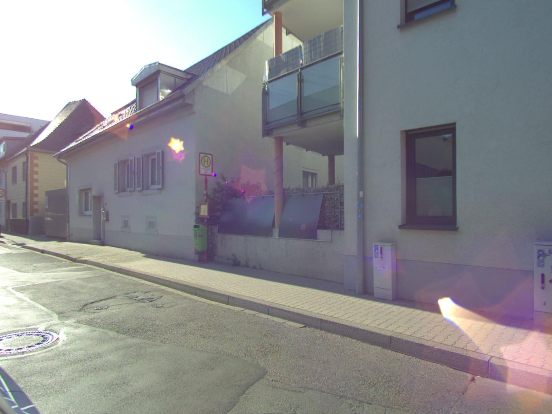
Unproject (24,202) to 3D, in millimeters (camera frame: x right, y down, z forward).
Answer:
(-18538, -343, 25239)

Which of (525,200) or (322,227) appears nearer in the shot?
(525,200)

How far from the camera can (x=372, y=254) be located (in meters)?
5.97

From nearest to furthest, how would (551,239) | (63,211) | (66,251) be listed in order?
(551,239)
(66,251)
(63,211)

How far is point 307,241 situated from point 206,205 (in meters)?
3.48

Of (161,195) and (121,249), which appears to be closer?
(161,195)

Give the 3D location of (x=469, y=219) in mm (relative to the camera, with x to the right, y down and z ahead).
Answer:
(2801, 175, 4999)

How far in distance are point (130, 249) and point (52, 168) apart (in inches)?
729

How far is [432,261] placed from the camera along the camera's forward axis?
5.31 meters

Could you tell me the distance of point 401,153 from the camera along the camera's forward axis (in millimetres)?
5682

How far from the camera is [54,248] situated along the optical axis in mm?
13747

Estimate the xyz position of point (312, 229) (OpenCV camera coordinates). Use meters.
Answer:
(0.77, 0.47, 7.26)

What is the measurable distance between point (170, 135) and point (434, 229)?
8.47m

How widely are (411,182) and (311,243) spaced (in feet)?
8.03

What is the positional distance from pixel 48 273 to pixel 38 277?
0.64 m

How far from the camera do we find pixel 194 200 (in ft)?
33.2

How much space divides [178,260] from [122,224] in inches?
195

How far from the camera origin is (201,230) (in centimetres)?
938

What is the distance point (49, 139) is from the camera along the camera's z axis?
89.6 feet

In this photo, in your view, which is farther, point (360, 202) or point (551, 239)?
point (360, 202)

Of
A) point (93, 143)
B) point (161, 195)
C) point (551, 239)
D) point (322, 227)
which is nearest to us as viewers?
point (551, 239)

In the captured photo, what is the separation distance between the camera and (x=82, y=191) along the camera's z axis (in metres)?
17.7

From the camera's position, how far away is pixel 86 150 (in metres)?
16.4
